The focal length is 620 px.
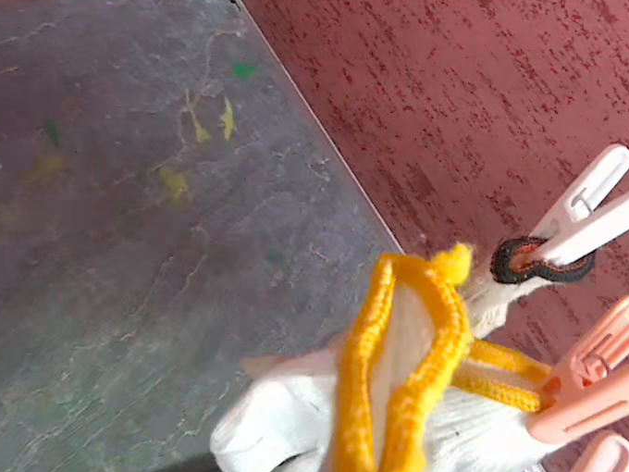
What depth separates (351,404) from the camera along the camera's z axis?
101mm

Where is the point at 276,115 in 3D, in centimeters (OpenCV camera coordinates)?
(-3.8, -12.3, 66.4)

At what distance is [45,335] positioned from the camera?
18.71 inches

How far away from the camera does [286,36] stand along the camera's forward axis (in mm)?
749

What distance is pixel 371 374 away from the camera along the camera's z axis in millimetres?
109

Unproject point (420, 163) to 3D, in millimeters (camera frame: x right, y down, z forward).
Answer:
(119, -77, 673)

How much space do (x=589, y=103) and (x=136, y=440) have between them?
43.7 centimetres

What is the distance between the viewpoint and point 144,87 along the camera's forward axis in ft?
1.96

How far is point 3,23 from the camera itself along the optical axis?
0.56m

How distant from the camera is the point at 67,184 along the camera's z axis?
525 mm

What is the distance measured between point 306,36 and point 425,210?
0.24 meters

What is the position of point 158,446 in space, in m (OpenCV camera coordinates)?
(-0.108, 0.138, 0.482)

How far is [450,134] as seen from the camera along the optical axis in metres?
0.63

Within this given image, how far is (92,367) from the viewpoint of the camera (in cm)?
48.2

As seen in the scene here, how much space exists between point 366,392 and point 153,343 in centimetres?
42.7

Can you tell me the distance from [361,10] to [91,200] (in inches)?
12.96

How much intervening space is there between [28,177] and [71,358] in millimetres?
140
